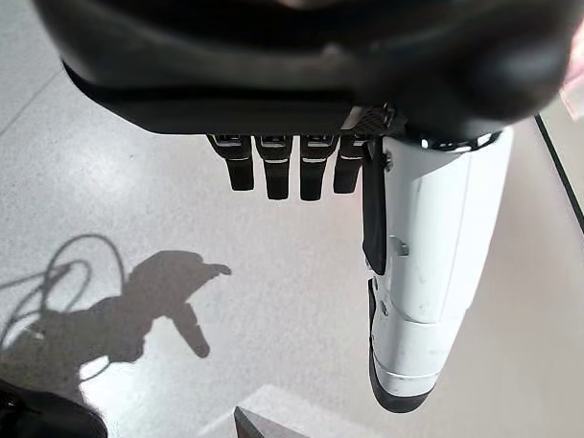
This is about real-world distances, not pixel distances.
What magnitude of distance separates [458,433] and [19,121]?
90.4cm

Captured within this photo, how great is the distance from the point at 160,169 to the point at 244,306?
0.886 feet

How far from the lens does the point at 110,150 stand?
1.643ft

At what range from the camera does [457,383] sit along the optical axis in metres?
0.62

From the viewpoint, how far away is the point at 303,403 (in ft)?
1.60

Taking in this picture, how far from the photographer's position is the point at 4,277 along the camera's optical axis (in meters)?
0.38

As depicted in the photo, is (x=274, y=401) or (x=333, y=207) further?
(x=333, y=207)

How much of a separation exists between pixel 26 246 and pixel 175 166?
0.774 ft

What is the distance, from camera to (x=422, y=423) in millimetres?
554

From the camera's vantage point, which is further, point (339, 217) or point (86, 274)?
point (339, 217)

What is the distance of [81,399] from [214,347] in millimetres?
163

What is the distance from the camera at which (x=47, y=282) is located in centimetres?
39.7

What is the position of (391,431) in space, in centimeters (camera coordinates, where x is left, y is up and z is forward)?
(-17.1, -36.5, 52.8)

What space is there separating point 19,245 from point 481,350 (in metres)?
0.87

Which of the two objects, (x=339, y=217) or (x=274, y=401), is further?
(x=339, y=217)

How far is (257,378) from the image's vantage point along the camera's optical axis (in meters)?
0.47

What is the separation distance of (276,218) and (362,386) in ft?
1.12

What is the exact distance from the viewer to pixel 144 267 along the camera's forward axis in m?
0.46

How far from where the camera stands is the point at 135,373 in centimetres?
40.4

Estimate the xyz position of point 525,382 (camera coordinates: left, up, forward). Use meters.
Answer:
(-0.560, -0.393, 0.729)

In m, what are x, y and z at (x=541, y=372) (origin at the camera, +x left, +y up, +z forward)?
(-0.636, -0.392, 0.776)
